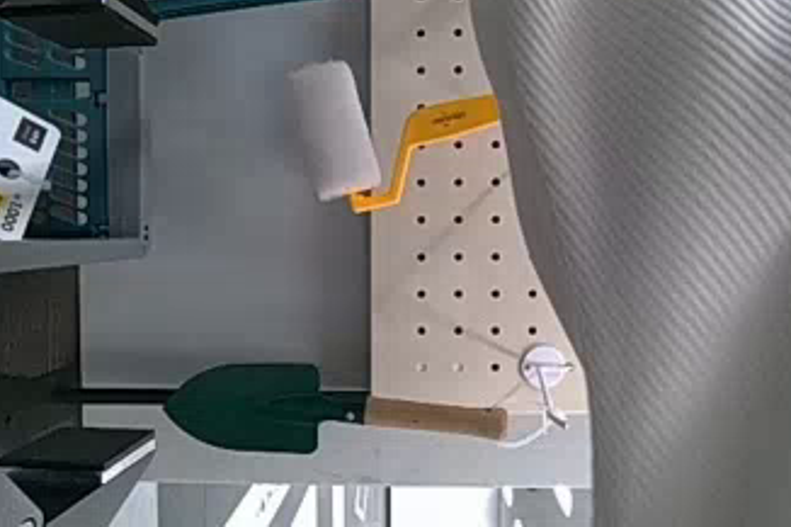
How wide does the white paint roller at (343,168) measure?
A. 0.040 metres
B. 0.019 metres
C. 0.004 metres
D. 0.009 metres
A
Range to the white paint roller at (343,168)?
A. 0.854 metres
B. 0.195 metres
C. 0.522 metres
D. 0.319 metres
D
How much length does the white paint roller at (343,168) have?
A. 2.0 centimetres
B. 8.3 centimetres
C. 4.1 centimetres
B
